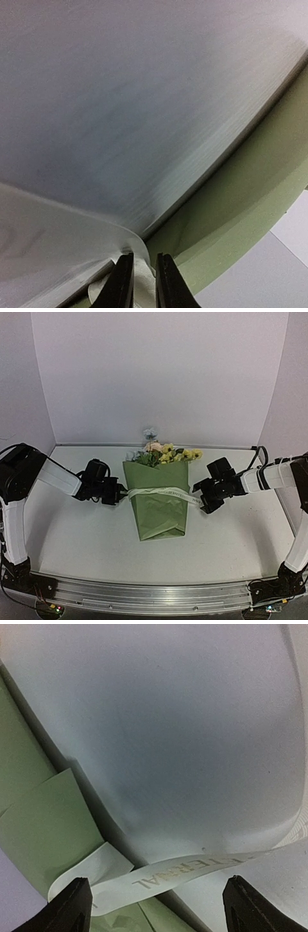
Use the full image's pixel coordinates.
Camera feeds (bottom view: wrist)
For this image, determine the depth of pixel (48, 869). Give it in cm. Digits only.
13.8
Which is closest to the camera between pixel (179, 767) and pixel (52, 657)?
pixel (179, 767)
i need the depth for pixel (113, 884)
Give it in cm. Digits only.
11.6
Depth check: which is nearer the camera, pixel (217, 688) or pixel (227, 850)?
pixel (217, 688)
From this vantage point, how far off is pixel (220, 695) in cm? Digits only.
7.2
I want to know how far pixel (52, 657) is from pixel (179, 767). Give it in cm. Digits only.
10.7
